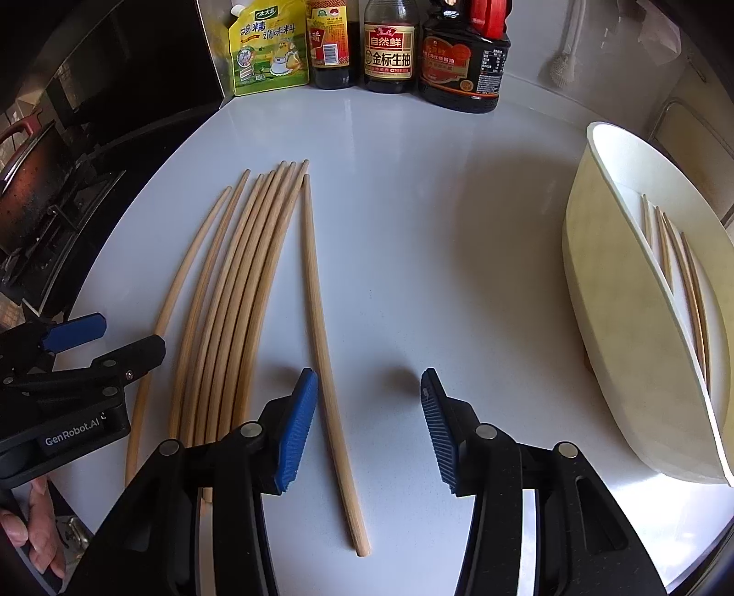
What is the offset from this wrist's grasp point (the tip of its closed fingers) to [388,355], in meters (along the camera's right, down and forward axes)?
(0.008, -0.016, 0.007)

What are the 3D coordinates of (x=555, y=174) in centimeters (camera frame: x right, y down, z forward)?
(18.1, -13.4, 20.6)

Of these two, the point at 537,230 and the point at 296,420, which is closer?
the point at 296,420

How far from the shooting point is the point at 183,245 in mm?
173

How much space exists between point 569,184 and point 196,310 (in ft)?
1.063

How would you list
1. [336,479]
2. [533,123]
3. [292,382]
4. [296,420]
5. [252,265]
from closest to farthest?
[296,420]
[336,479]
[292,382]
[252,265]
[533,123]

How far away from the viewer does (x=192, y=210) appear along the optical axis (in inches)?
7.45

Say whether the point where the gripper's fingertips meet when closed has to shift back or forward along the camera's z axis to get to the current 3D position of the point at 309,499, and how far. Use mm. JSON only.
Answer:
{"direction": "back", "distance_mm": 23}

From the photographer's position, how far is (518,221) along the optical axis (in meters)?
0.175

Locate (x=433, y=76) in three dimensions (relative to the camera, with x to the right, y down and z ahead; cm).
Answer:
(7.2, -26.4, 22.8)

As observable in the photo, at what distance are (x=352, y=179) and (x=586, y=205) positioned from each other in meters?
0.159

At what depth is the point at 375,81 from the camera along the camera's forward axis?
0.853 ft

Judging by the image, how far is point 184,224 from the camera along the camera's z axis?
0.600ft

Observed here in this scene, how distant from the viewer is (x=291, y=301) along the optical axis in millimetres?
150

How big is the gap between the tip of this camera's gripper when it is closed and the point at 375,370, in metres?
0.010

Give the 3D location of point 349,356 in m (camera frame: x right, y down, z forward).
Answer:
(-0.009, 0.021, 0.136)

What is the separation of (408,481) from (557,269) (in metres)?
0.158

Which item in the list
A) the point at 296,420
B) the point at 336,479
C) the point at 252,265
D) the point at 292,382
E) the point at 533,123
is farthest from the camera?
the point at 533,123

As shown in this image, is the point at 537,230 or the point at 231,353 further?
the point at 537,230

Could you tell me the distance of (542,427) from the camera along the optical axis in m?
0.116

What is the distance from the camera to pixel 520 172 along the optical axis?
0.202 m

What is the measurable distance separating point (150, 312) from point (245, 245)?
0.083 metres

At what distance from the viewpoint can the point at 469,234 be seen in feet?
0.554

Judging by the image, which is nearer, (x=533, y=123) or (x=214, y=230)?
(x=214, y=230)

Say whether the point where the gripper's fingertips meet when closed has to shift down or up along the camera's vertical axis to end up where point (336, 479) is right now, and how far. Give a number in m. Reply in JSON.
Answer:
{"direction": "down", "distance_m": 0.039}

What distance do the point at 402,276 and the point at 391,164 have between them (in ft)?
0.351

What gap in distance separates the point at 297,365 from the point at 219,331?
0.049 m
